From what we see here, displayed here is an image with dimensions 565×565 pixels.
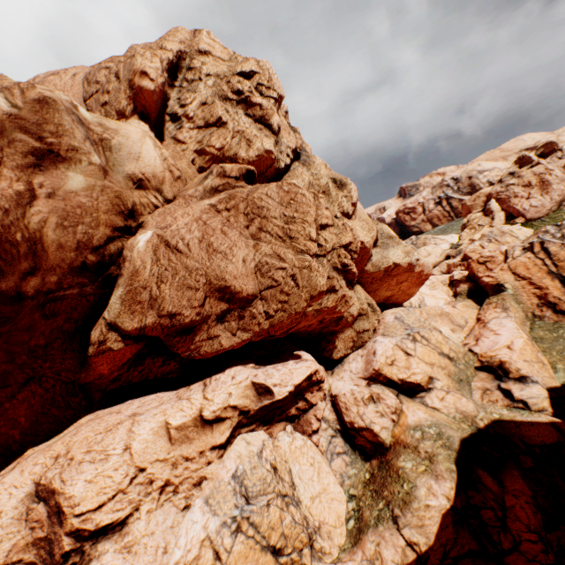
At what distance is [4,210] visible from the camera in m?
8.55

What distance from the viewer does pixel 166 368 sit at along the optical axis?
1452cm

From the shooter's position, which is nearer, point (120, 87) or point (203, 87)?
point (120, 87)

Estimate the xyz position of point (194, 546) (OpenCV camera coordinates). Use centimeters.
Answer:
(-320, 959, 1028)

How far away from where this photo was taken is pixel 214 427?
1242 centimetres

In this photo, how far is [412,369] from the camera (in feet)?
58.3

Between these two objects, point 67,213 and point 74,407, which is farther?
point 74,407

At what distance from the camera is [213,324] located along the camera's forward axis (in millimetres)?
13195

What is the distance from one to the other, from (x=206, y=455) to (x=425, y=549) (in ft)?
33.4

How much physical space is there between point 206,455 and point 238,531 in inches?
117

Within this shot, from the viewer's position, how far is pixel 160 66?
1608 centimetres

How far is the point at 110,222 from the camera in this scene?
39.5ft

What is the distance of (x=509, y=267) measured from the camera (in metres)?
24.8

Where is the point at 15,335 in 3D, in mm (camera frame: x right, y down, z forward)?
(-9069, 1784, 9594)

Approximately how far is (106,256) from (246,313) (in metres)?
6.54

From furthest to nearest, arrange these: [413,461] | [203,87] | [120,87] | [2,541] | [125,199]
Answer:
[203,87] > [120,87] > [413,461] > [125,199] > [2,541]

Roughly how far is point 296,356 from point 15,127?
51.6 ft

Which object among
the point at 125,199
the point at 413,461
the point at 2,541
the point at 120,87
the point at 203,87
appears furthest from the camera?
the point at 203,87

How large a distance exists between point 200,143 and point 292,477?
20.1 m

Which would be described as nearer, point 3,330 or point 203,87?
point 3,330

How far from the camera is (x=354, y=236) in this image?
1780 centimetres

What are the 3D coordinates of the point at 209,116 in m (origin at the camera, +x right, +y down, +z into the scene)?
(-4.67, -10.67, 18.11)

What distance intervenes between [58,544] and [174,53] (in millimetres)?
24709
